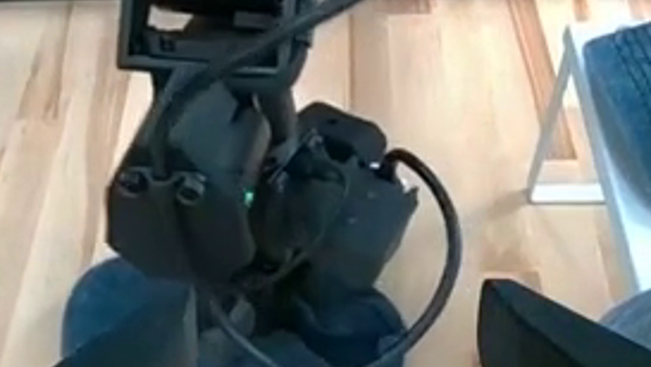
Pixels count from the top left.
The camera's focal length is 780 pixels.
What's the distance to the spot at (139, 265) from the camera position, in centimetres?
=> 32.9 centimetres.
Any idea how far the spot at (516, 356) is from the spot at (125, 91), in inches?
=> 23.2 inches.
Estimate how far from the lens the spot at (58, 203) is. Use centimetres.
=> 57.3 centimetres.
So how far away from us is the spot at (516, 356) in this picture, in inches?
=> 3.7 inches.
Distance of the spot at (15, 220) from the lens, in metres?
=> 0.562 metres.
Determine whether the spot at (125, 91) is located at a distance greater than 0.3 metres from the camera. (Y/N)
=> Y.
